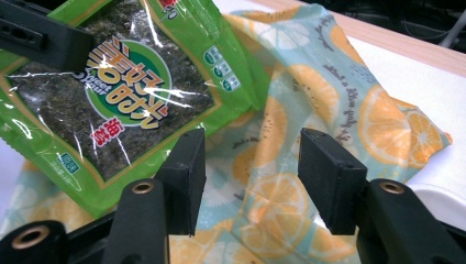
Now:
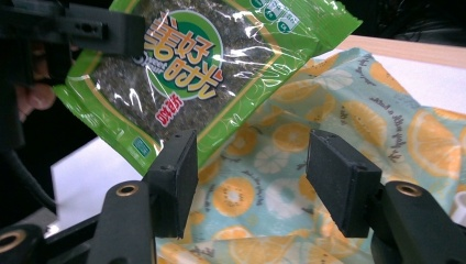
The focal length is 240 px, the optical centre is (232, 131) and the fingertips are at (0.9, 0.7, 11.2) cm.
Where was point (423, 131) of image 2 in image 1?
[376, 109]
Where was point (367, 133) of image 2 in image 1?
[316, 106]
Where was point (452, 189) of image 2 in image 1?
[400, 179]
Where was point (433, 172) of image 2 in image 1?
[381, 158]
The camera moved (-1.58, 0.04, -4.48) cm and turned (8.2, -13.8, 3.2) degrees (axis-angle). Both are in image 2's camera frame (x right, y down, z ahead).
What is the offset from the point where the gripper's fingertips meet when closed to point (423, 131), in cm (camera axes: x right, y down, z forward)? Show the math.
In image 1: (376, 109)
Lens distortion: small
With the camera's turn undone = (376, 109) rotated by (-8.2, 13.8, -3.2) degrees = (468, 131)
Parallax in x = 468 − 423 = 45 px
Pixels from centre = 468 − 232 = 236 px
Depth = (focal length × move right − pixels from centre × move ahead) / parallax = (240 × (-1.58) − 236 × (-4.48)) / 45 = (-379.2 − (-1057.28)) / 45 = 678.08 / 45 = 15.1 cm
Right of the camera ≈ 12.2 cm
Down from the camera ≈ 0.0 cm
From the fingertips = (right, down, depth) − fingertips = (12.2, 0.0, 15.1) − (0.9, 0.7, 11.2) = (11.3, -0.7, 3.9) cm
Between the fingers? no
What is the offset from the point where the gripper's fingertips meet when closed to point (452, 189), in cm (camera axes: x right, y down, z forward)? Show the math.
In image 1: (400, 179)
Lens distortion: small
With the camera's turn undone = (400, 179) rotated by (-8.2, 13.8, -3.2) degrees = (522, 219)
Parallax in x = 522 − 452 = 70 px
Pixels from centre = 522 − 232 = 290 px
Depth = (focal length × move right − pixels from centre × move ahead) / parallax = (240 × (-1.58) − 290 × (-4.48)) / 70 = (-379.2 − (-1299.2)) / 70 = 920 / 70 = 13.1 cm
Right of the camera = (x − centre x) × depth / focal length = (452 − 232) × 13.1 / 240 = 12.0 cm
Down from the camera = (y − centre y) × depth / focal length = (189 − 131) × 13.1 / 240 = 3.2 cm
From the fingertips = (right, down, depth) − fingertips = (12.0, 3.2, 13.1) − (0.9, 0.7, 11.2) = (11.1, 2.5, 1.9) cm
Between the fingers? no
